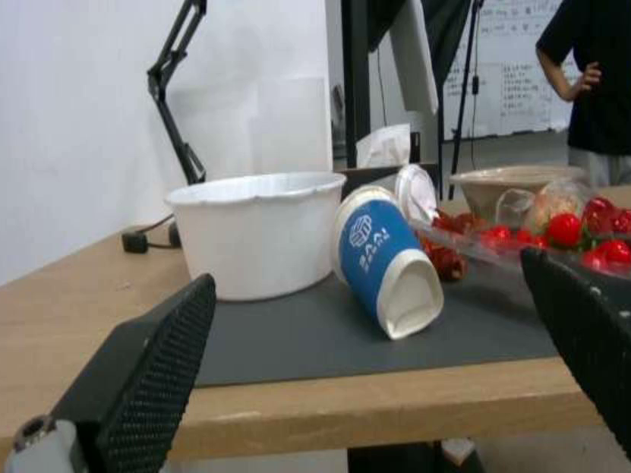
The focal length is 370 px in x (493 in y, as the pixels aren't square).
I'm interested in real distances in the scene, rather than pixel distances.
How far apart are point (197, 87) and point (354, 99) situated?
388 millimetres

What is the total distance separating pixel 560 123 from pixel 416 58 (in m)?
1.797

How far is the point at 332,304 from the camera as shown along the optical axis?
1.228 feet

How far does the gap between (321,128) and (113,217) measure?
1.664 ft

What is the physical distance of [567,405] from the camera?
8.73 inches

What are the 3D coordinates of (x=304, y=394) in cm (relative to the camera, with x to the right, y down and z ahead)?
(-0.7, 8.1, 25.1)

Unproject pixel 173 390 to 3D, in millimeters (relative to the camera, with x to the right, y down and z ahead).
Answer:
(-34, 28, 91)

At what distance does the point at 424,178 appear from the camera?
0.568 metres

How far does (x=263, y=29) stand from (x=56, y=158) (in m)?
0.515

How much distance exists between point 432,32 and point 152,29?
0.917m

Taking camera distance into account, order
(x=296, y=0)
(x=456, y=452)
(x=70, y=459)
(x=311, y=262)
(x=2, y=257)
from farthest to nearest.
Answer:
(x=456, y=452) → (x=2, y=257) → (x=296, y=0) → (x=311, y=262) → (x=70, y=459)

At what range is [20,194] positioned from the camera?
871mm

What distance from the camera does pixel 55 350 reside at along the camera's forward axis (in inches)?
13.61

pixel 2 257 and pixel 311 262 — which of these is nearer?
pixel 311 262

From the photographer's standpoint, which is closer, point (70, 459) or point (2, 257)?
point (70, 459)

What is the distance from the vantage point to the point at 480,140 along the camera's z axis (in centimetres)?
252.9

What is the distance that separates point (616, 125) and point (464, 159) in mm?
1466

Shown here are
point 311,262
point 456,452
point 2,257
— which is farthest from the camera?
point 456,452

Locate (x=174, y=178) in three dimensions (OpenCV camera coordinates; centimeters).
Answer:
(-32.0, -9.9, 86.0)

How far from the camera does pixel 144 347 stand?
83 millimetres

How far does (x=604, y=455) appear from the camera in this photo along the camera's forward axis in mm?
1167

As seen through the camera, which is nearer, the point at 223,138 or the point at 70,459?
the point at 70,459

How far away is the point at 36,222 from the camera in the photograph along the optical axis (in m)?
0.882
